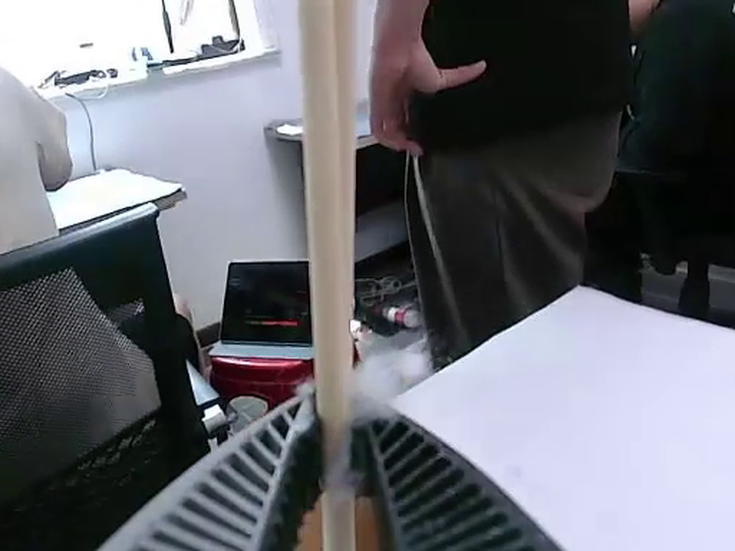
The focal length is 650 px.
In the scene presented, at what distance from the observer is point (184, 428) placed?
29.46 inches

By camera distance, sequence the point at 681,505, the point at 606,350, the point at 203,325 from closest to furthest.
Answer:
the point at 681,505, the point at 606,350, the point at 203,325

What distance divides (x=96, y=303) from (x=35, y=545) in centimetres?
26.7

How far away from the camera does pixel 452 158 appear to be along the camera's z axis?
0.95 meters

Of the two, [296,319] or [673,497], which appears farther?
[296,319]

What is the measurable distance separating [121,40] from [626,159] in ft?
4.90

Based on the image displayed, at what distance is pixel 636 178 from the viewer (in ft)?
5.03

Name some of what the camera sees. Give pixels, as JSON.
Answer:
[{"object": "held chopsticks", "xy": [330, 152]}]

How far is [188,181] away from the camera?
2117 mm

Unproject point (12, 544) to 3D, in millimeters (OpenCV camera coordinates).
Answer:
(-368, 279, 670)

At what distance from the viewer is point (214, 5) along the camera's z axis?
6.960 ft

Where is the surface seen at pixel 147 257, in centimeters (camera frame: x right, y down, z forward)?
(-22.8, -1.9, 67.2)

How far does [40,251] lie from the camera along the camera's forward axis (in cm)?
61.8

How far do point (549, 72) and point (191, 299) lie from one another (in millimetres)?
1621

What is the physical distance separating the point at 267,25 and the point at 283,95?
0.23 m

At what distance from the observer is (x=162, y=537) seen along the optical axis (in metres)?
0.09

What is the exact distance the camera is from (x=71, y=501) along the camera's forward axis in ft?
2.29

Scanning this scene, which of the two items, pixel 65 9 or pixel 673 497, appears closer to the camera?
pixel 673 497
